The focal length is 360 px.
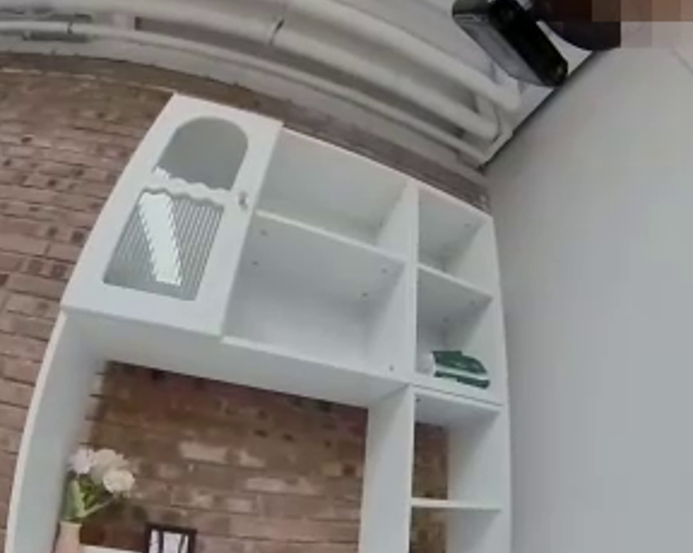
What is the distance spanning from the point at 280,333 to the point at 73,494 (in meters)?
0.630

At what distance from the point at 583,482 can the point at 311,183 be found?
48.77 inches

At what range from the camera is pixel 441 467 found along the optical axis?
0.984 meters

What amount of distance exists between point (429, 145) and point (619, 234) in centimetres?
100.7

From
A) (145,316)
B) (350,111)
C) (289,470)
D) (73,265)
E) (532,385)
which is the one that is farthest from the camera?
(350,111)

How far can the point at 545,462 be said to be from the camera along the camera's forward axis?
96.3cm

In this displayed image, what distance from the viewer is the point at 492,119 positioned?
163.7cm

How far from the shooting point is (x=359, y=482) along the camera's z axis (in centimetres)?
89.8

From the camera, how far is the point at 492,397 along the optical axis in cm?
84.0

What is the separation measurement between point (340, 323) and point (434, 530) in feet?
2.276

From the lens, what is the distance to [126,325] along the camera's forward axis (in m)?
0.647

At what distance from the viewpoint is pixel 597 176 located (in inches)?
48.38

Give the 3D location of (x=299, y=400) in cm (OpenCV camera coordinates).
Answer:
(-13.6, 33.9, 96.8)

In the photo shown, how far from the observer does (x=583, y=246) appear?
3.874 ft

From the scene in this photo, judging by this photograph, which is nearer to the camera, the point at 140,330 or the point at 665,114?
the point at 140,330

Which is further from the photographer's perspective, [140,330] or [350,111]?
[350,111]

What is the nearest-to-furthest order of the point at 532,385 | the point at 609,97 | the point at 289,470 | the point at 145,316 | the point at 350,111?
the point at 145,316 → the point at 289,470 → the point at 532,385 → the point at 609,97 → the point at 350,111

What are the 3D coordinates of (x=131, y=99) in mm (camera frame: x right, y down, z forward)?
(-836, -741, 1379)

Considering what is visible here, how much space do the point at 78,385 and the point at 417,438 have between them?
91.8 centimetres

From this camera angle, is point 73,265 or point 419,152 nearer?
point 73,265

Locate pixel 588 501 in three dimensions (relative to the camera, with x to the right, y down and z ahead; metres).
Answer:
(0.702, 0.601, 0.764)

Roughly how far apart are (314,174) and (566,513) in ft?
4.263

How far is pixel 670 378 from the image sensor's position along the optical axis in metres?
0.719
